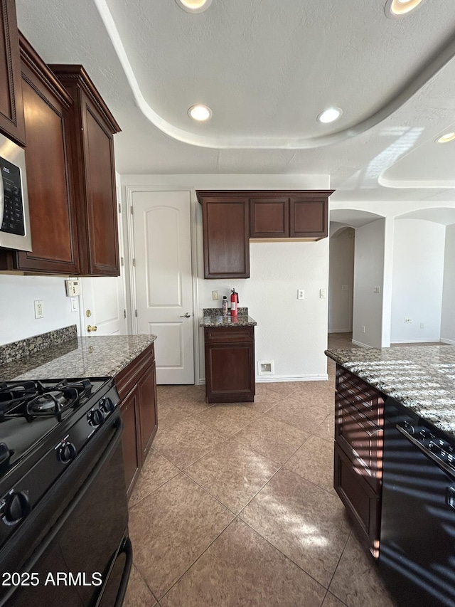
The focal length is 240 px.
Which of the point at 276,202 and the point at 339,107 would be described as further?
the point at 276,202

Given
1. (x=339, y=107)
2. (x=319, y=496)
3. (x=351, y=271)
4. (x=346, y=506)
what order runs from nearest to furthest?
(x=346, y=506), (x=319, y=496), (x=339, y=107), (x=351, y=271)

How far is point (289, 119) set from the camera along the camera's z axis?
2049mm

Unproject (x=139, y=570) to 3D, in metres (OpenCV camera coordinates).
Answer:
(-0.41, 1.24, 1.12)

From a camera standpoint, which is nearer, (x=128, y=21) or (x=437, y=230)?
(x=128, y=21)

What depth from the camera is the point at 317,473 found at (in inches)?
64.9

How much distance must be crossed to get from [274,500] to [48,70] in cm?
259

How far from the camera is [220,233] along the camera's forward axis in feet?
8.75

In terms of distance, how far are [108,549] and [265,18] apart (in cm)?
253

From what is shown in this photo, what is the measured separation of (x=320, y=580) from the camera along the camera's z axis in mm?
1069

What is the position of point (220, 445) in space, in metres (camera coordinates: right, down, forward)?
(-0.05, 1.15, 1.95)

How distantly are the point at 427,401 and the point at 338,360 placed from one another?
442 millimetres

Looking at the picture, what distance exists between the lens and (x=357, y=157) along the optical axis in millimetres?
2549

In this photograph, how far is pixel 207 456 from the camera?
1.84 meters

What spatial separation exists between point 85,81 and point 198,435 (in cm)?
256

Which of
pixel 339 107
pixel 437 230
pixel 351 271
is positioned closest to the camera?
pixel 339 107

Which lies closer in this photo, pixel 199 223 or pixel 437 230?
pixel 199 223

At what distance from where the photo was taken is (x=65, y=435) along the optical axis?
746mm

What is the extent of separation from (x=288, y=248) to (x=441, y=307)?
418 cm

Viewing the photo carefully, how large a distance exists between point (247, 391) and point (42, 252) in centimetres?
216

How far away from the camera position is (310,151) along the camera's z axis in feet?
7.86

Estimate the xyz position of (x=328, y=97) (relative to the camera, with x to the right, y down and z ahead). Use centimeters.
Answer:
(76, -154, 180)

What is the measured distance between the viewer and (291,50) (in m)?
1.44
